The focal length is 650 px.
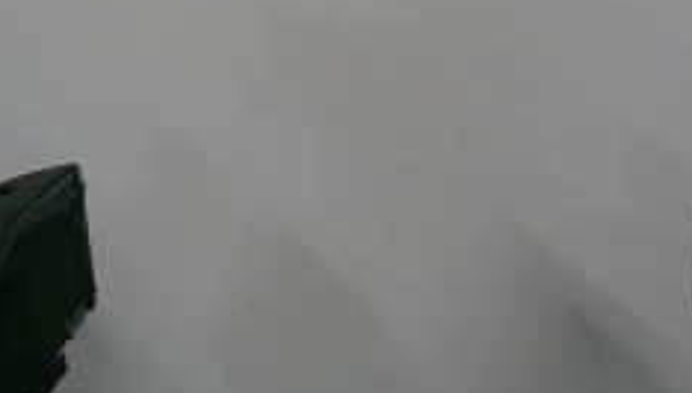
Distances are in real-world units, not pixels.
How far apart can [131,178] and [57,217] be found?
0.06 meters

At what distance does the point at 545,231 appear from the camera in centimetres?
12.9

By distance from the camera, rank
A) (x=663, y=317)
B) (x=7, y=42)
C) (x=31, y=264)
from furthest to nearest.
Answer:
1. (x=7, y=42)
2. (x=663, y=317)
3. (x=31, y=264)

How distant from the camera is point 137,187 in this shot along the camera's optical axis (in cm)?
13.4

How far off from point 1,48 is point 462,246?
4.58 inches

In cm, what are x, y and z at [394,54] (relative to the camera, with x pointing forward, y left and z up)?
(14.5, -1.1, 3.2)

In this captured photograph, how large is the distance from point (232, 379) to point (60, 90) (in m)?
0.08

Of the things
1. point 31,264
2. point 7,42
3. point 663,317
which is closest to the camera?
point 31,264

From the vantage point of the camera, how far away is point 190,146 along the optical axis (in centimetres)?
13.7

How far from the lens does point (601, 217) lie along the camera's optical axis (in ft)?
0.43

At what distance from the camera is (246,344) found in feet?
0.40

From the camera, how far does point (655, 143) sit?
136mm

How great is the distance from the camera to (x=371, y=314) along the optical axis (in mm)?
124

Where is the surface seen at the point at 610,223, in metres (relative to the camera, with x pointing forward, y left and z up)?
(0.129, -0.053, -0.005)

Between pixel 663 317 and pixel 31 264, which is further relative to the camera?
pixel 663 317

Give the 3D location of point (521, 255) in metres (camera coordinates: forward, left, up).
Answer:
(0.127, -0.034, -0.011)

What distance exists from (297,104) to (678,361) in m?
0.09

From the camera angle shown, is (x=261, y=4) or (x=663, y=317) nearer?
(x=663, y=317)

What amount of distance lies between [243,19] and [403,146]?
0.05 meters

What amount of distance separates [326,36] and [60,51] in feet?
0.21

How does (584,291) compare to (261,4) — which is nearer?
(584,291)

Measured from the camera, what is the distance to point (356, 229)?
0.13 metres

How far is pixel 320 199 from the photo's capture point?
13.2 centimetres
